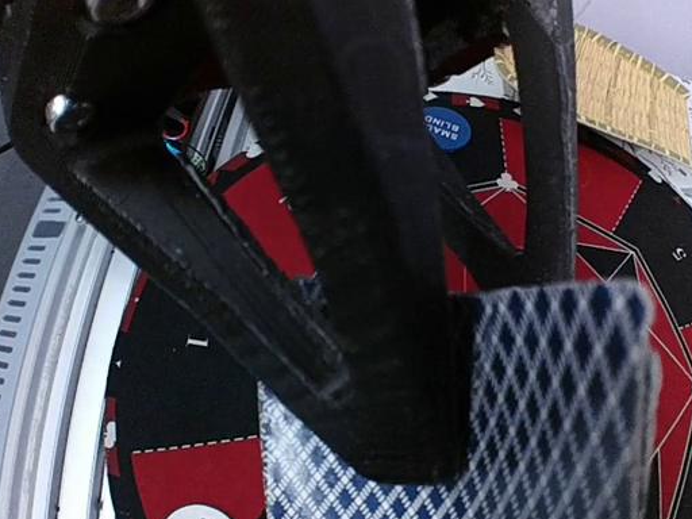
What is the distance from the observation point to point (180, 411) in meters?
0.237

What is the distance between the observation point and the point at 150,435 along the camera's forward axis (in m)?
0.229

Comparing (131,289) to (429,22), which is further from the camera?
(131,289)

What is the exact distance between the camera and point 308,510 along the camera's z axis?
0.060m

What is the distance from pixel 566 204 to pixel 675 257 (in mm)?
301

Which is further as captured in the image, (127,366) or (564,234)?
(127,366)

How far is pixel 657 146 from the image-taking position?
312mm

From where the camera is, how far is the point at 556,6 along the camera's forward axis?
74 mm

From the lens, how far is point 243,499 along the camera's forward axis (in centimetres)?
21.5

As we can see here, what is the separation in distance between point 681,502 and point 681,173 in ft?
0.961

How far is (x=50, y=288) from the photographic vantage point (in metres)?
0.272

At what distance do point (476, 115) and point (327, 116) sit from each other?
0.355 meters

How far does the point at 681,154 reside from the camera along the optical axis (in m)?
0.314

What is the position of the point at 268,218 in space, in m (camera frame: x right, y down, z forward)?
(-0.051, -0.027, 0.300)

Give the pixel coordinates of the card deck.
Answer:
[488, 498]

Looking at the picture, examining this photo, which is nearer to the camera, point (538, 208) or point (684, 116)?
point (538, 208)

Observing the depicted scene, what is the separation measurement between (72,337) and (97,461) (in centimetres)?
8.1

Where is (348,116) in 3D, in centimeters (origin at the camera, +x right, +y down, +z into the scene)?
(0.0, -1.1, 3.5)
